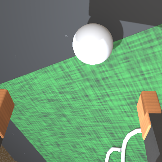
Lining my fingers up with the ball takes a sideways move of 1.2 cm to the right.
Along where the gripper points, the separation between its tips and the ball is 5.6 cm.
